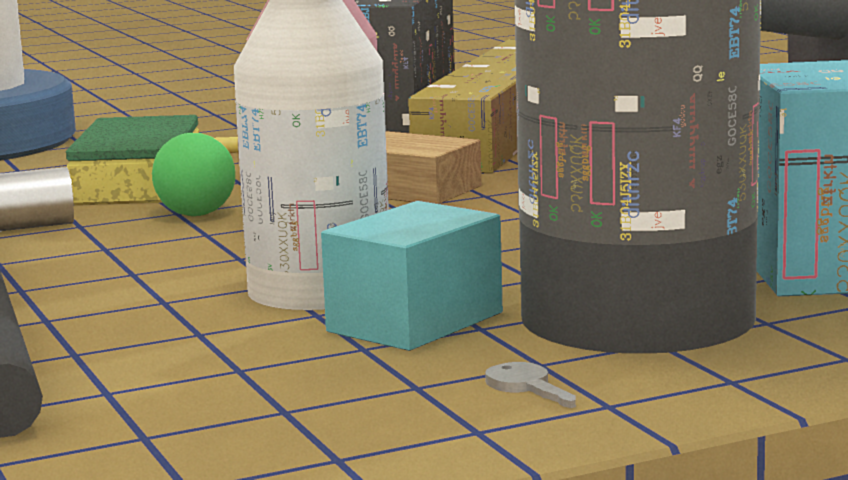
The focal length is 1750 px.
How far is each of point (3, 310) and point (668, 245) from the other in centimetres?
23.5

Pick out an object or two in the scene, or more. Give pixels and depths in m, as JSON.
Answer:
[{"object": "block", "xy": [412, 274], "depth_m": 0.627}, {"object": "key", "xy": [527, 381], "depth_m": 0.587}]

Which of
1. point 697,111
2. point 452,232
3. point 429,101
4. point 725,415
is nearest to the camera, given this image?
point 725,415

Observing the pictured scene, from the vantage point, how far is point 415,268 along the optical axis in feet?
2.060

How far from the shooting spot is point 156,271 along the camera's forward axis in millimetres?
748

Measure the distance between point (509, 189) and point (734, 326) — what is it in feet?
0.840

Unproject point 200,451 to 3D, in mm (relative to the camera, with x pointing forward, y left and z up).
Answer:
(545, 70, -66)

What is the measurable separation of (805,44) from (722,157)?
26.7cm

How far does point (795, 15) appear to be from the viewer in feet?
2.633

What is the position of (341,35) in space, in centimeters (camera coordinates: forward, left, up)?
(67.2, 3.2, 7.8)

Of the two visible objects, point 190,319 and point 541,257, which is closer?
point 541,257

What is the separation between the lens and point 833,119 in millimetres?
664

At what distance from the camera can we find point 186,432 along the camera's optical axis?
1.842ft

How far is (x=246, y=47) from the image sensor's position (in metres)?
0.682

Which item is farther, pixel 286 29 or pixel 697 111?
pixel 286 29

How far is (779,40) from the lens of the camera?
130.8 centimetres

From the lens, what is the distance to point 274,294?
2.263 feet

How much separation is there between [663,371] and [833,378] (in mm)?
57
